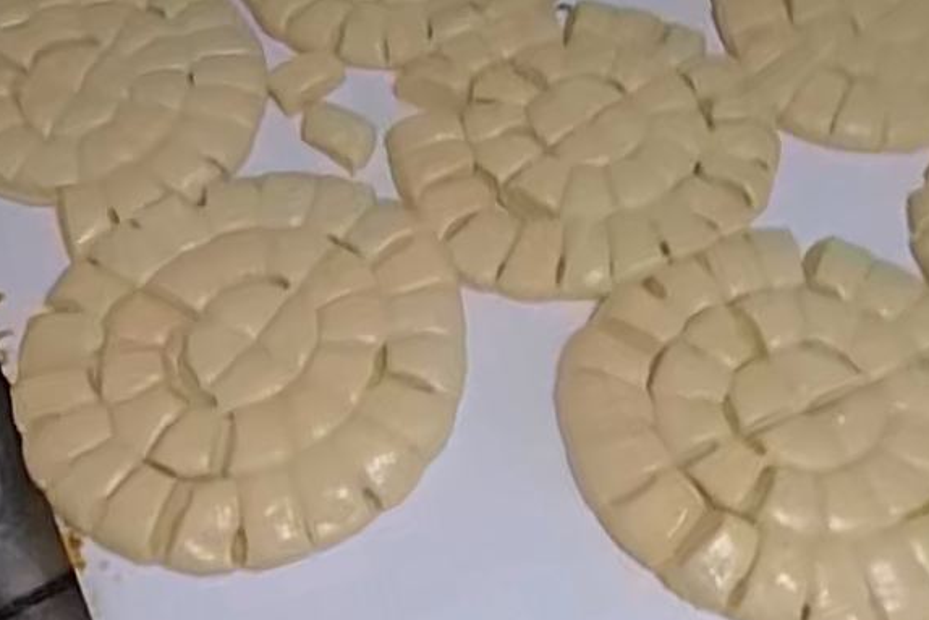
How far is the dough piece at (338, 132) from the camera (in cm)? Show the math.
Edges: (304, 110), (372, 155)
Actual size: about 7.0 cm
Apparent size = sqrt((372 - 304)^2 + (155 - 110)^2) = 82 px
Focal length: about 1000 px
Distance = focal length * actual size / apparent size = 1000 * 7.0 / 82 = 85.4 cm
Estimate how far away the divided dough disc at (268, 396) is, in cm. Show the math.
Edges: (15, 371), (464, 371)
Actual size: about 32.5 cm
Apparent size = 464 - 15 = 449 px
Distance = focal length * actual size / apparent size = 1000 * 32.5 / 449 = 72.4 cm
